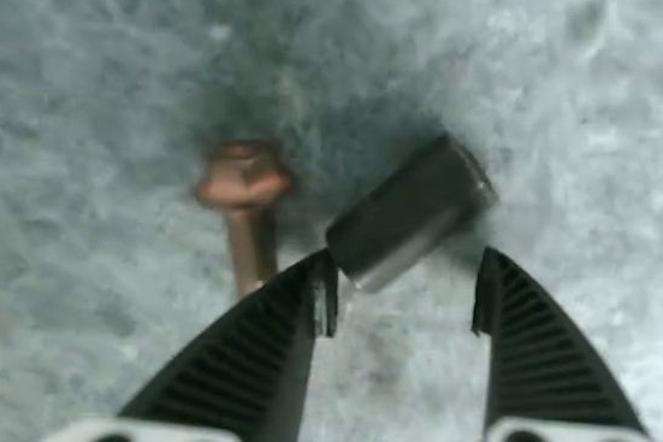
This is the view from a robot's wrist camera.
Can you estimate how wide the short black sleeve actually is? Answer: Just about 1.8 centimeters.
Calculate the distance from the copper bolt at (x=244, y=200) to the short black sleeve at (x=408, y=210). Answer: Looks like 3.7 centimeters.
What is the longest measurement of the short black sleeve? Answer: Approximately 3.6 centimeters.
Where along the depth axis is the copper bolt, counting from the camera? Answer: It's about 12.0 centimeters away.
